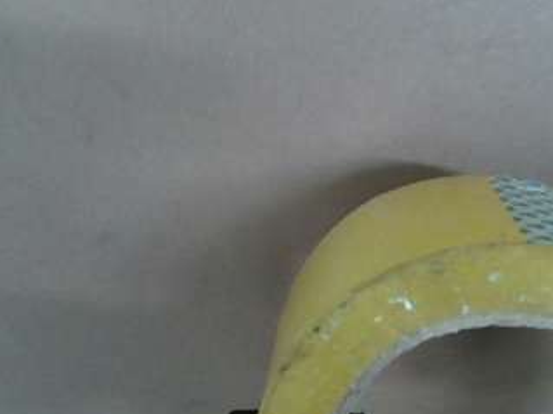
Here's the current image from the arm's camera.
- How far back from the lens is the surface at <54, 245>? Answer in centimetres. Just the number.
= 20.0
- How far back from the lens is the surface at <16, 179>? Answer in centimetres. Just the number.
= 19.4
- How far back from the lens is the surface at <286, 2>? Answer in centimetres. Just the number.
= 18.4
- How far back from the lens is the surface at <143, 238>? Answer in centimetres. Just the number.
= 20.0
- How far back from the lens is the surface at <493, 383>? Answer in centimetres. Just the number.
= 21.5
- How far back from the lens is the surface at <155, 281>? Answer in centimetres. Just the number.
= 20.3
